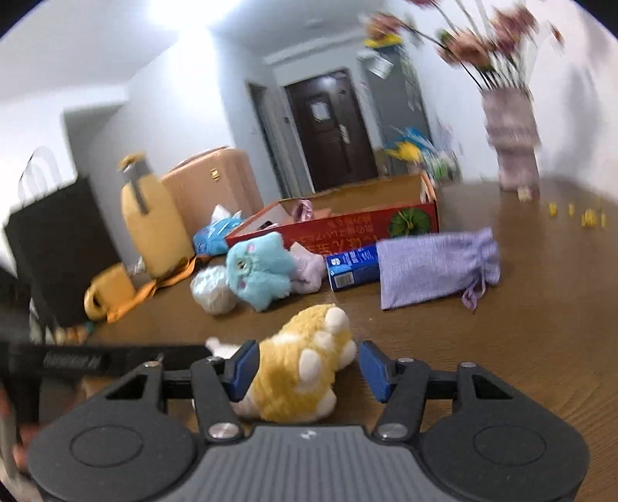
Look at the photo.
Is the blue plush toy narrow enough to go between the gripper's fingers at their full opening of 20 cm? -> Yes.
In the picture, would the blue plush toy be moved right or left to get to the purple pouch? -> Right.
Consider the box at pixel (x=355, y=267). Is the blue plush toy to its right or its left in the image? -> Left.
